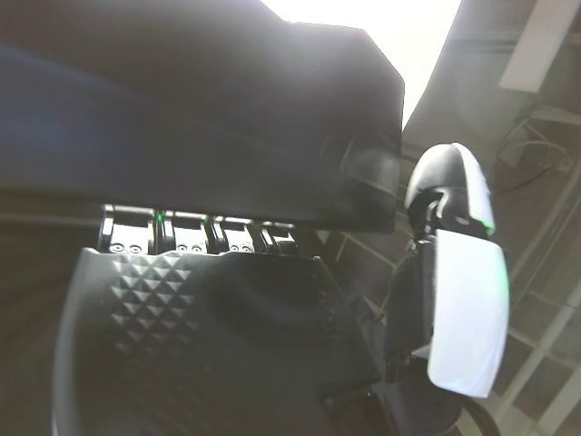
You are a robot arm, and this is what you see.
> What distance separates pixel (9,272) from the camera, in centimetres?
about 49.9 centimetres
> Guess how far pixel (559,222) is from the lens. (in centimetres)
about 175.5 centimetres
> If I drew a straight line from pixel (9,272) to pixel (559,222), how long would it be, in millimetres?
about 2403 millimetres
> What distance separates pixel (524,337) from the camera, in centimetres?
about 197.3 centimetres
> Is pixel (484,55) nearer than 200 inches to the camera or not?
yes
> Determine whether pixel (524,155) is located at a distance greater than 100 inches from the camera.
no
